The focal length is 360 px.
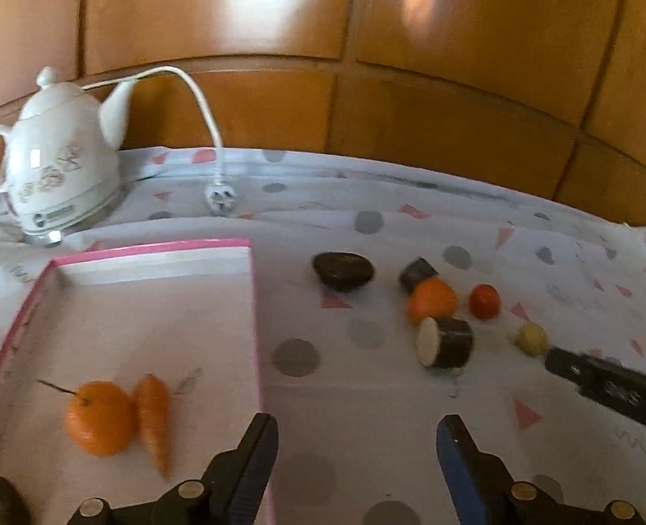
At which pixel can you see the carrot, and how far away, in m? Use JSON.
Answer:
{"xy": [155, 415], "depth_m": 0.159}

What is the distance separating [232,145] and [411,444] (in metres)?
0.434

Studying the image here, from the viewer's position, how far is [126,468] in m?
0.144

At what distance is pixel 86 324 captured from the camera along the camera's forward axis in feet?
0.732

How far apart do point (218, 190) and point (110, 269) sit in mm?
147

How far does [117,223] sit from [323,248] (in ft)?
0.767

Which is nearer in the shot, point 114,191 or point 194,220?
point 194,220

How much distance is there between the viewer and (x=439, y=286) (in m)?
0.251

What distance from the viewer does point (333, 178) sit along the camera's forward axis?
452mm

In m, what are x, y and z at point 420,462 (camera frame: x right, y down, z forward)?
(0.053, 0.110, 0.168)

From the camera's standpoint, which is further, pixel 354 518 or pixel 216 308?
pixel 216 308

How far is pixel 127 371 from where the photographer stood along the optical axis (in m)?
0.196

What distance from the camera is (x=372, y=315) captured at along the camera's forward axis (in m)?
0.265

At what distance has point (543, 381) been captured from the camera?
22.9cm

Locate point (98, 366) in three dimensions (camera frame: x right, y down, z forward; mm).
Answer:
(-153, 61, 196)

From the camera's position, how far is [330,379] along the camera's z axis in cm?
21.0

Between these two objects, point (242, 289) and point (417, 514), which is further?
point (242, 289)

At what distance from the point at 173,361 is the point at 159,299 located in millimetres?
64

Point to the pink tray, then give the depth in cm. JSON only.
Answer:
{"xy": [215, 334], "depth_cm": 22.8}
